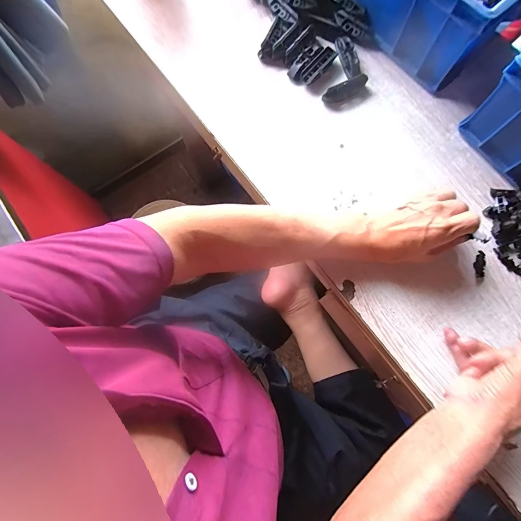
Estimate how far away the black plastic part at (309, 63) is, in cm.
46.8
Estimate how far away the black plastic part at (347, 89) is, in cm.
45.8
